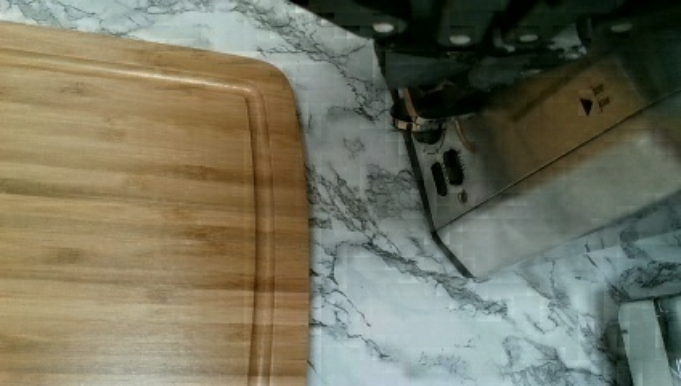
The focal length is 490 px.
**Question:** In this photo, does the surface at (171, 94) lie less than 100mm from the point the shot was taken from?
**Answer:** nope

**Question:** Which is farther out, the surface at (97, 293) or the surface at (420, 336)?
**Answer:** the surface at (420, 336)

**Question:** is the surface at (18, 309) behind the surface at (195, 24) depth-wise
**Answer:** nope

**Question:** Say how far the surface at (18, 309) is from the surface at (587, 82). (in mm)
**Answer:** 230mm

**Question:** What is the true 3D distance from the surface at (532, 282) to the surface at (420, 336)? (in mm)
**Answer:** 75mm

